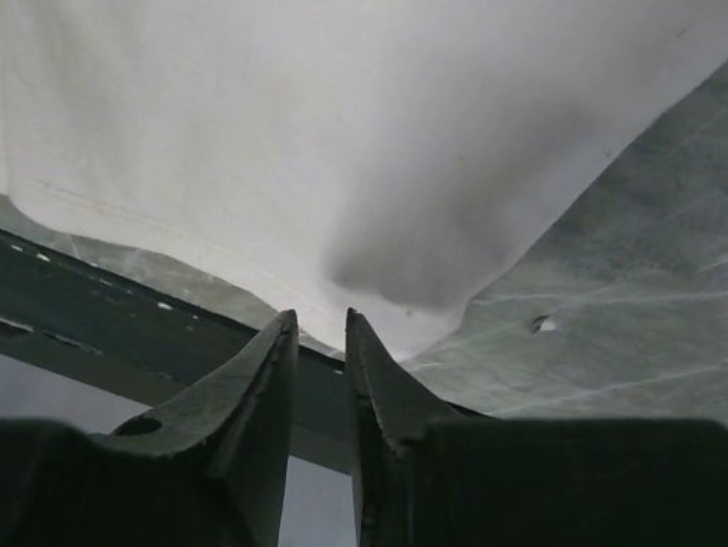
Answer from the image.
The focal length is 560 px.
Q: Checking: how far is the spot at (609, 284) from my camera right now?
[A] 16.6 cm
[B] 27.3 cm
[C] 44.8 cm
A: A
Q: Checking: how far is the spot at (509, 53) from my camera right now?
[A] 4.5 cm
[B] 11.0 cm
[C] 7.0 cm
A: B
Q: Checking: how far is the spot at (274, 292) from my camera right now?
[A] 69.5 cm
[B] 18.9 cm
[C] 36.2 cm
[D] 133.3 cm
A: B
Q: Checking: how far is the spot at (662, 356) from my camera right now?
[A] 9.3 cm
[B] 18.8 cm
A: B
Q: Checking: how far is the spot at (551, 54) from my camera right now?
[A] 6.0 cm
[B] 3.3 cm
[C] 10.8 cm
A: C
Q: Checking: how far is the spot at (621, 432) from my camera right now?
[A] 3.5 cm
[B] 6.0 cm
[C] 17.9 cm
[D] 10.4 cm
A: A
